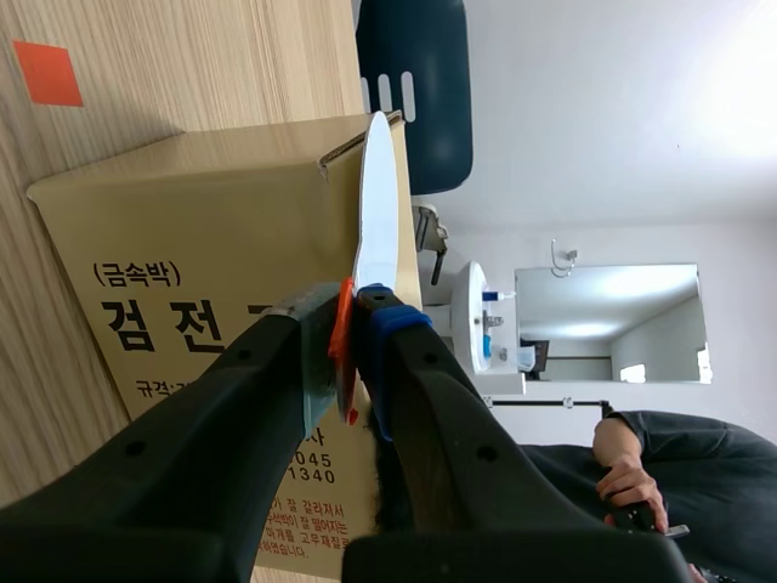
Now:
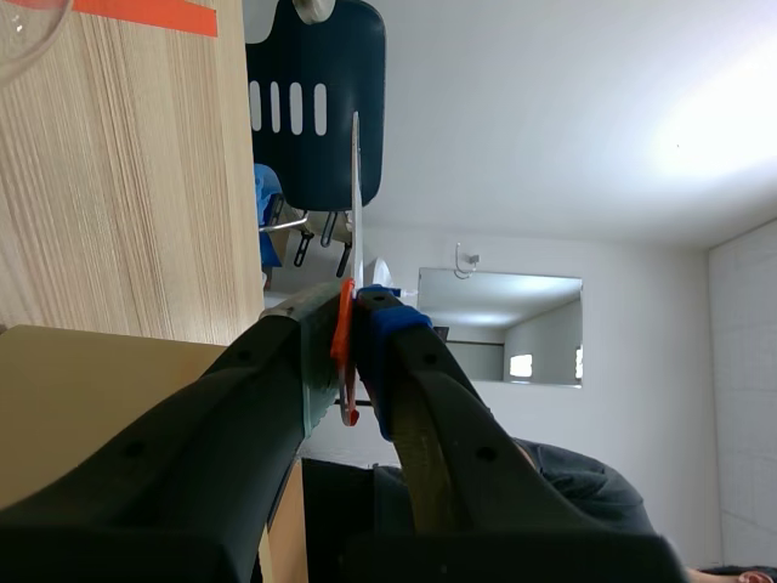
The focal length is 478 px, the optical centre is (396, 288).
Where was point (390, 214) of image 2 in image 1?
[480, 218]
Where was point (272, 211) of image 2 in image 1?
hidden
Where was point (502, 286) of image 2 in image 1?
[605, 284]
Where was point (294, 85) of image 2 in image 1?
[382, 77]
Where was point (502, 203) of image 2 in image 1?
[597, 191]
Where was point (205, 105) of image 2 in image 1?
[318, 22]
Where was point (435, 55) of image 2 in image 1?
[514, 38]
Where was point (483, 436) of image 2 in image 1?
on the gripper
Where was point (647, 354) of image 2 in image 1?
out of view
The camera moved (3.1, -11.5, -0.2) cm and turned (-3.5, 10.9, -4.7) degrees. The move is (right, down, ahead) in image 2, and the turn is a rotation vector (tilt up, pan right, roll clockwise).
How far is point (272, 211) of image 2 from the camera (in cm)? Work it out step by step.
In image 1: hidden, so can't triangulate
Estimated depth ≈ 223.3 cm
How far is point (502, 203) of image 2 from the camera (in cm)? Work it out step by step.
In image 1: (597, 191)
Lens distortion: small
Corrected for the turn = (597, 191) rotated by (3.5, -10.9, 4.7) degrees = (507, 179)
Parallax in y = 179 - 203 = -24 px
Pixels from centre = 179 - 288 = -109 px
Depth = (focal length * move down - pixels from centre * move ahead) / parallax = (478 * (-11.5) - (-109) * (-0.2)) / (-24) = (-5497 - 21.8) / (-24) = -5518.8 / (-24) = 230.0 cm
